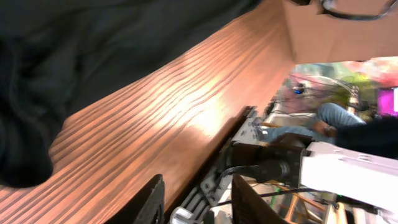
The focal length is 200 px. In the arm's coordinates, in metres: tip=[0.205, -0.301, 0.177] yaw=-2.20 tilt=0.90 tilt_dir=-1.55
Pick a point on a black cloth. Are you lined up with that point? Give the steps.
Black cloth: pixel (74, 50)
Going straight down, the gripper lands at: (80, 144)
Offset right in the picture ≈ -0.009 m
Offset up in the picture ≈ 0.108 m
Picture right, in the arm's axes = (cos(yaw), sin(yaw)) = (cos(-2.20), sin(-2.20)) = (-0.589, -0.808)
Picture up, in the arm's axes = (-sin(yaw), cos(yaw)) = (0.808, -0.589)
Move = offset right × picture right + offset up × picture up = -0.009 × (-0.589, -0.808) + 0.108 × (0.808, -0.589) = (0.093, -0.056) m
Target = tip + move = (0.205, -0.301) + (0.093, -0.056) = (0.298, -0.357) m
Length of the move = √(0.093² + (-0.056)²) = 0.109 m
Lined up (within 0.02 m)? 0.109 ≥ 0.02, so no
